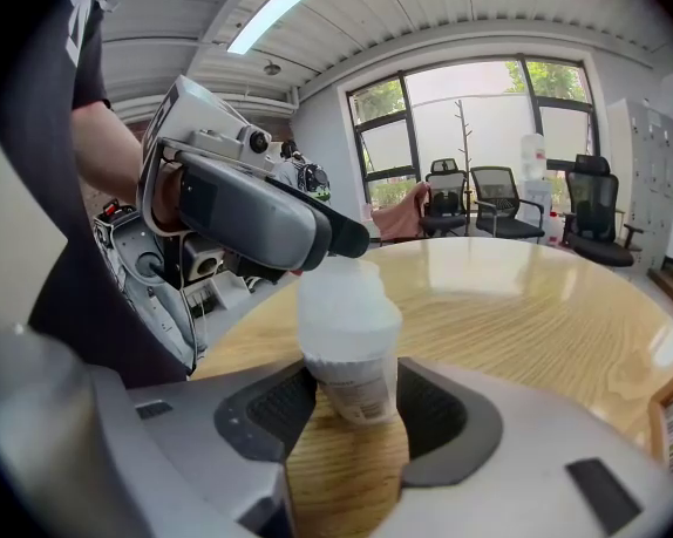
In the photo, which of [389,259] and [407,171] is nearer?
[389,259]

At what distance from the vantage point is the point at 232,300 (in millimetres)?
2046

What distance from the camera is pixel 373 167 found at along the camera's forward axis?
2.715m

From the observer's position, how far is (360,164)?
2755 mm

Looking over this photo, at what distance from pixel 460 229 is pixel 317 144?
2.742 meters

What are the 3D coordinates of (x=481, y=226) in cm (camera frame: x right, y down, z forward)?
(135.3, -40.8, 132.4)

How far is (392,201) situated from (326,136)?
1.598 metres

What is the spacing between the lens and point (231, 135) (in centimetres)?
10.5

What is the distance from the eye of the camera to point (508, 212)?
1280 mm

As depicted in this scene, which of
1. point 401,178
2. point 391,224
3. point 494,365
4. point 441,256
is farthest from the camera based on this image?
point 401,178

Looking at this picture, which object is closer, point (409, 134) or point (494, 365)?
point (494, 365)

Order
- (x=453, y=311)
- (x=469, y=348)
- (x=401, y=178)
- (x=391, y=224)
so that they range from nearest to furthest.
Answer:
(x=469, y=348), (x=453, y=311), (x=391, y=224), (x=401, y=178)

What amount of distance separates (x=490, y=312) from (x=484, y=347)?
0.052 m

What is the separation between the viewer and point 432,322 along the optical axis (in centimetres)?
16.1

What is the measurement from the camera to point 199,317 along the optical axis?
1.952 metres

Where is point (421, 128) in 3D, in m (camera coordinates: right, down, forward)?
(1.177, -2.055, 1.976)

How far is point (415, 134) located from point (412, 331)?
116.76 inches

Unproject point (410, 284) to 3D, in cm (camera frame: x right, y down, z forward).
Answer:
(10.4, 2.1, 23.3)

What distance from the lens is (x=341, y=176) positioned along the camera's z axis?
2826 mm

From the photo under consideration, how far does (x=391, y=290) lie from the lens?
0.233 meters

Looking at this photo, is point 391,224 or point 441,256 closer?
point 441,256

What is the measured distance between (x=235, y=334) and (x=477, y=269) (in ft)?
1.192

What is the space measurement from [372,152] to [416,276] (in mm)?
3101
